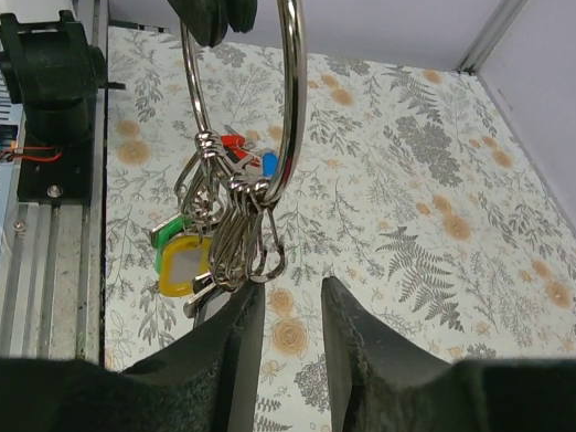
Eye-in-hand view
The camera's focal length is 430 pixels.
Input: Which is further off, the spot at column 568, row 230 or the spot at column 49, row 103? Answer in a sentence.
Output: That's the spot at column 568, row 230.
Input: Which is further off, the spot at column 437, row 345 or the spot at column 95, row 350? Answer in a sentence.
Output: That's the spot at column 437, row 345.
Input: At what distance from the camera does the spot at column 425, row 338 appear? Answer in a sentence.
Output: The depth is 497 millimeters.
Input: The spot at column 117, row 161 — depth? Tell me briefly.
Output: Maybe 519 millimeters.
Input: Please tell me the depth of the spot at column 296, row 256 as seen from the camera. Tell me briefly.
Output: About 512 millimeters from the camera.
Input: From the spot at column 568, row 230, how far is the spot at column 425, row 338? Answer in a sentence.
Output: That's roughly 376 millimeters.
